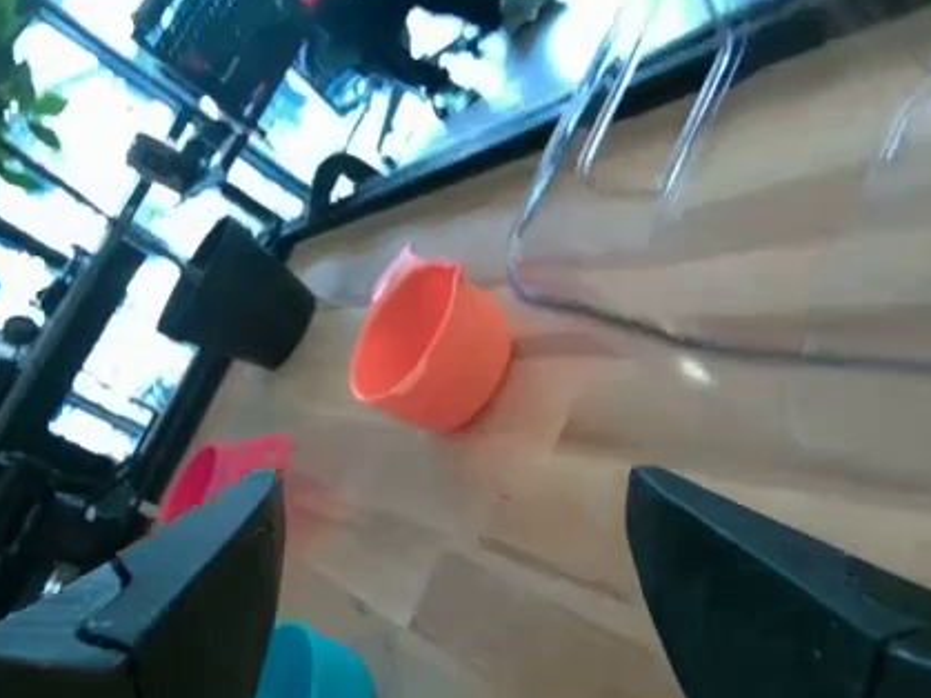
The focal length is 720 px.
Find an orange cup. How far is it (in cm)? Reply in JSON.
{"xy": [423, 370], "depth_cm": 31.8}
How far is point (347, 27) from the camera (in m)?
3.076
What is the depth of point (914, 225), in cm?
21.6
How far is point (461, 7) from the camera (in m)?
3.271
